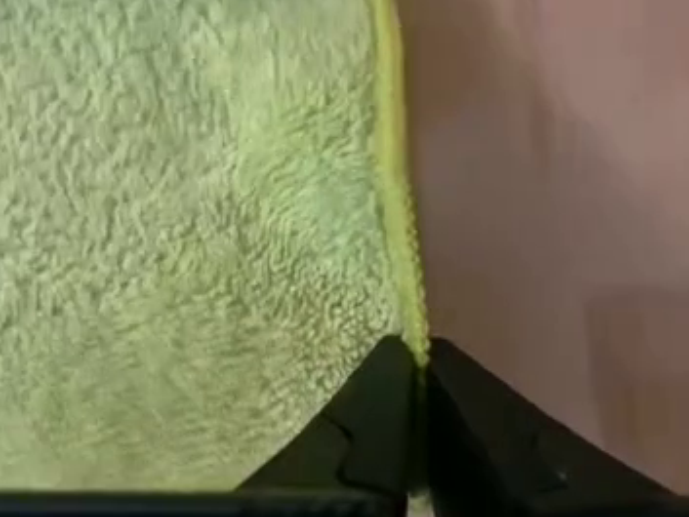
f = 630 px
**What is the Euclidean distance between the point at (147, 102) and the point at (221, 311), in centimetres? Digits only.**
4.9

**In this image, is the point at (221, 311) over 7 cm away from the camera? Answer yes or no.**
yes

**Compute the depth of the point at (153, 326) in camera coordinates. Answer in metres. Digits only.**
0.139

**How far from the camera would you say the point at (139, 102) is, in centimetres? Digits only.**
14.2

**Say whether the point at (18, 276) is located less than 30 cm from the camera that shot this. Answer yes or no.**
yes

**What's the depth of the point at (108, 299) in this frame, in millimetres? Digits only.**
141

